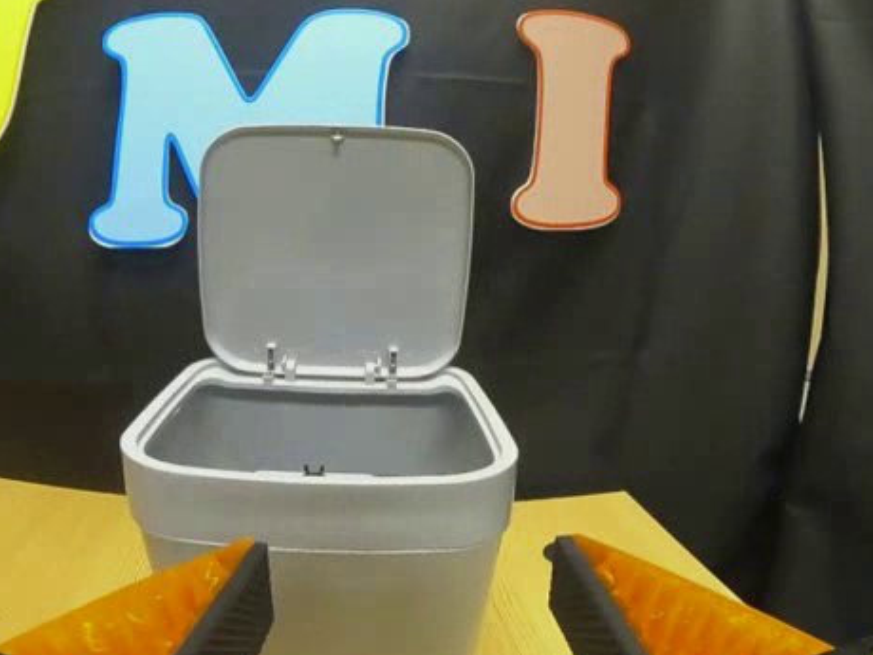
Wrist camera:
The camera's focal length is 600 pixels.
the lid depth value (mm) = 402
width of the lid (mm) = 188
